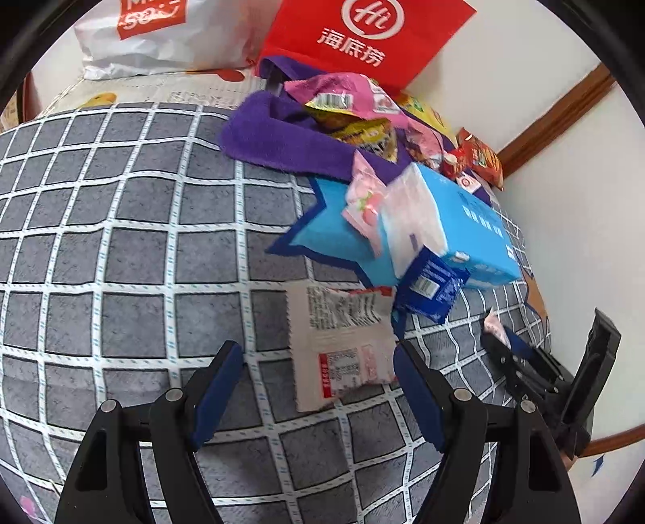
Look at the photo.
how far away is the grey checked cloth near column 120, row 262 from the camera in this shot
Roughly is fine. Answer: 0.10 m.
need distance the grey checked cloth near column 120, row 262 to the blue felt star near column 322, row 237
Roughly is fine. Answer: 0.13 m.
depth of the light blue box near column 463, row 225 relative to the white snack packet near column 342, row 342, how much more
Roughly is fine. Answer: 0.03 m.
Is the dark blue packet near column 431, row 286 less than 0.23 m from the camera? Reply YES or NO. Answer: YES.
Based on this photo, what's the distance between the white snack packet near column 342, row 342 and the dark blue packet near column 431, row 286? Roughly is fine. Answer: 0.08 m.
